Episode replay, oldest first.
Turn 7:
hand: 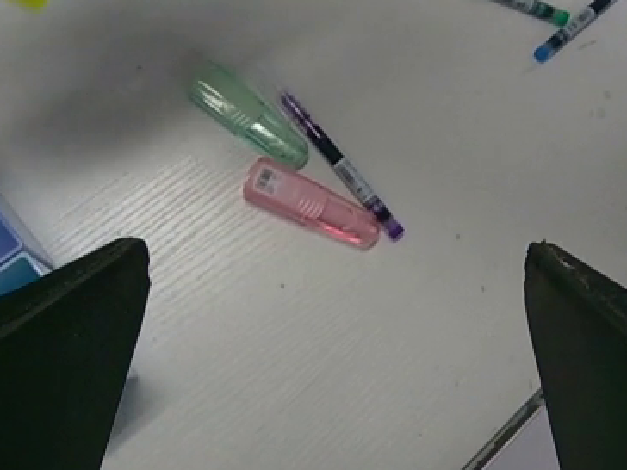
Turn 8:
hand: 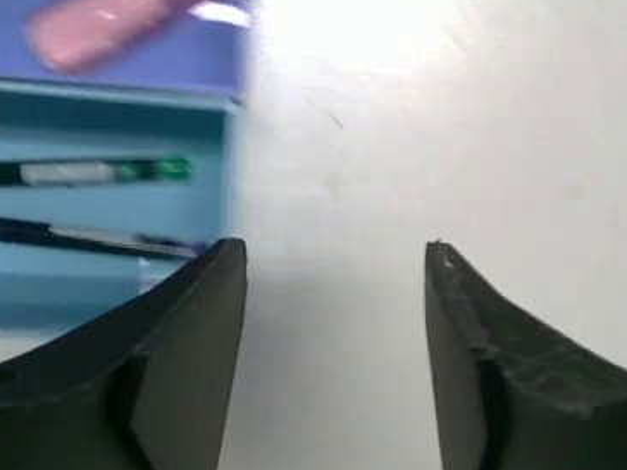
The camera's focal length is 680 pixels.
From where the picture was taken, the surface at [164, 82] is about 26.1 cm away.
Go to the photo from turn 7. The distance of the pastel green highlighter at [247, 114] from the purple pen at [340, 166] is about 6.4 cm.
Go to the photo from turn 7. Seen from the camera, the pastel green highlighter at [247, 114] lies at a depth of 40.6 cm.
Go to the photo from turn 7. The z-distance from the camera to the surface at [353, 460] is 38.8 cm.
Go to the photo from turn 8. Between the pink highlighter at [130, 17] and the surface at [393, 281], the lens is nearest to the pink highlighter at [130, 17].
